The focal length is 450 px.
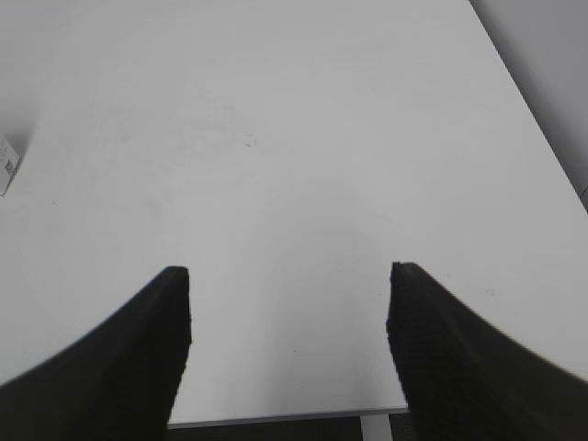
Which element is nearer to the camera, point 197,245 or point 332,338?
point 332,338

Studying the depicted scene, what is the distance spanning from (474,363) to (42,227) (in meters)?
0.430

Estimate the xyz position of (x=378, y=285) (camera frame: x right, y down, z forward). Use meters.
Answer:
(0.071, 0.070, 0.385)

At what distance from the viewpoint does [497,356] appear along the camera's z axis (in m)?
0.077

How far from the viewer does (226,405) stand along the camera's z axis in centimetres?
32.7

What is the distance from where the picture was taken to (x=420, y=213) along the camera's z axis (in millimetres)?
430

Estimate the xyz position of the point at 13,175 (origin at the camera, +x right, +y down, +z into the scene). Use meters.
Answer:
(-0.281, -0.028, 0.452)

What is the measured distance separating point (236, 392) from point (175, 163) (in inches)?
9.31

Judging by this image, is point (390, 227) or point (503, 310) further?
point (390, 227)

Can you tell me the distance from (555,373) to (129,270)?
1.214 ft

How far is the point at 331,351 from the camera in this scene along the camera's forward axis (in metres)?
0.351

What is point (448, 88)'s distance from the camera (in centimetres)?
54.0

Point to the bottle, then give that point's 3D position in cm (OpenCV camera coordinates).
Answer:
(7, 164), at (-27.9, -3.7, 44.0)

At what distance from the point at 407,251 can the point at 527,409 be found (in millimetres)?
351

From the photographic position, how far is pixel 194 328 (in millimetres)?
361

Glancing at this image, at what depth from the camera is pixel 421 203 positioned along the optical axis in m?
0.437

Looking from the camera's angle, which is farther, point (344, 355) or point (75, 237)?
point (75, 237)

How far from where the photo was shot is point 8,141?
1.574 feet
